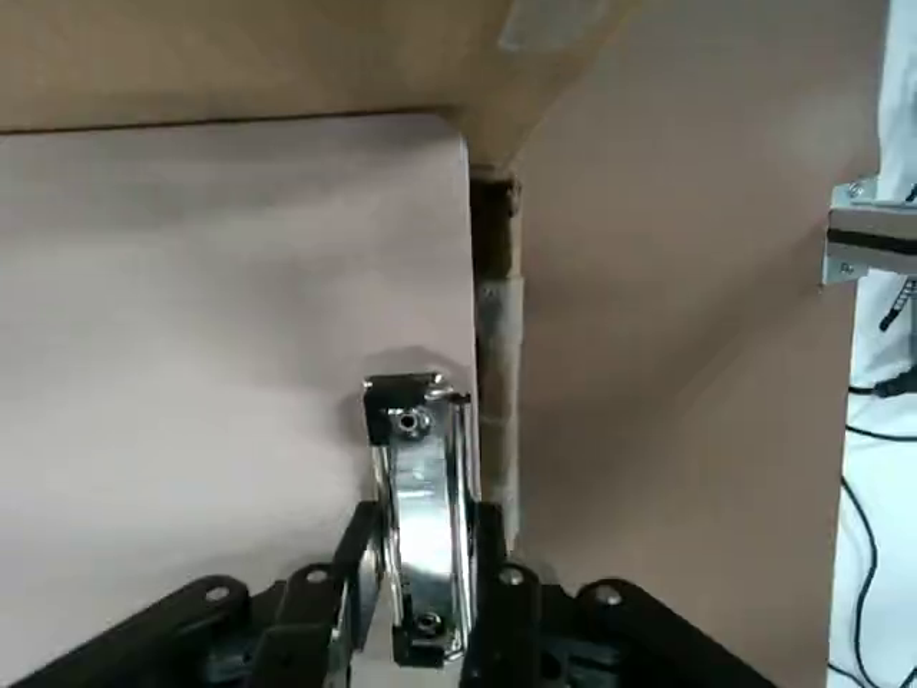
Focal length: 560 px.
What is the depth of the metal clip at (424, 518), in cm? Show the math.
Real size ≈ 2.2 cm
Edge pixels: (385, 523), (469, 513)
Size in pixels = √((469 - 385)² + (523 - 513)²) = 85 px
Depth = focal length × real size / size in pixels = 560 × 2.2 / 85 = 14.5 cm
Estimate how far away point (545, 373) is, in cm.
41.5
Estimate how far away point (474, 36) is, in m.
0.100
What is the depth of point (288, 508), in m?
0.161
